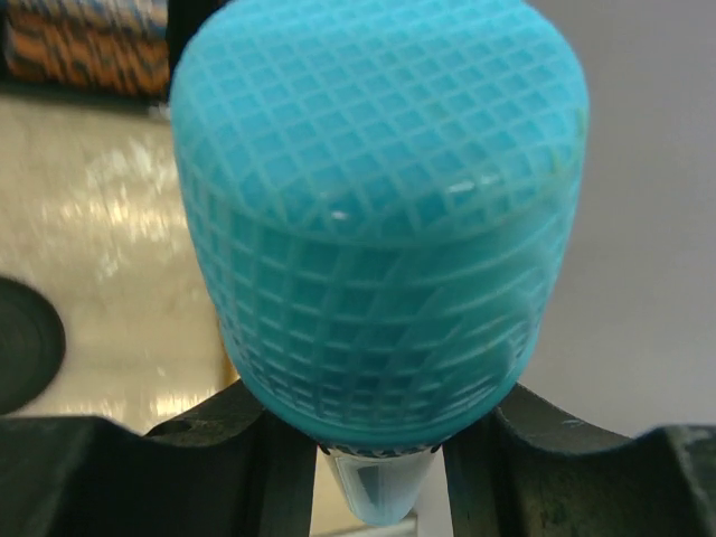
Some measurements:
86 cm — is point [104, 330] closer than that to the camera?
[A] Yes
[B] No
[A] Yes

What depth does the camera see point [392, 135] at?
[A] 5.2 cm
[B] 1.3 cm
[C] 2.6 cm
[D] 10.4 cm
[A] 5.2 cm

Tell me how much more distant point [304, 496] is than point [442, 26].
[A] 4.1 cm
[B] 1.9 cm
[A] 4.1 cm

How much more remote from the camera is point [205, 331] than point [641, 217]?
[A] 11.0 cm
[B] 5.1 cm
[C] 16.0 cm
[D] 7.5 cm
[C] 16.0 cm

